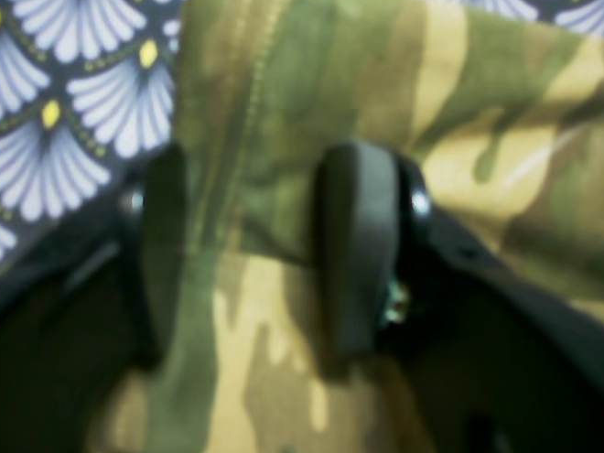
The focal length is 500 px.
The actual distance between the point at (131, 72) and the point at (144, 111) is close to 1.1 cm.
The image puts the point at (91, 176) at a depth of 12.5 cm.
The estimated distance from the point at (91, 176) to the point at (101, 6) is 4.5 cm.
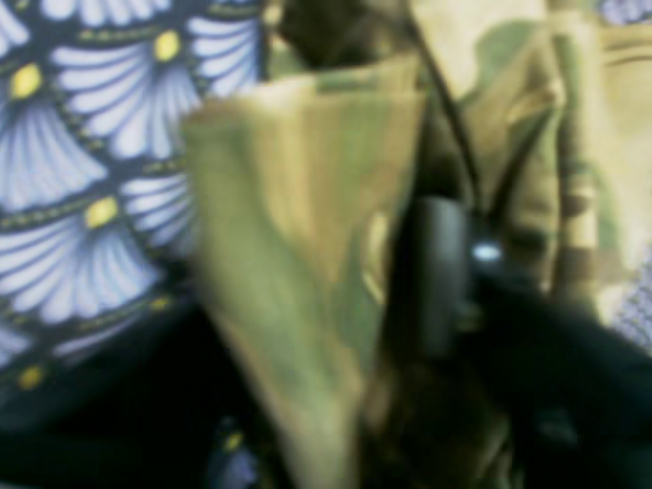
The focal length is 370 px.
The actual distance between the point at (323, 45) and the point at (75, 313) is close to 8.8 cm.
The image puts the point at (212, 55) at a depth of 9.5 cm.
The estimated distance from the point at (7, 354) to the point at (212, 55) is 8.3 cm.
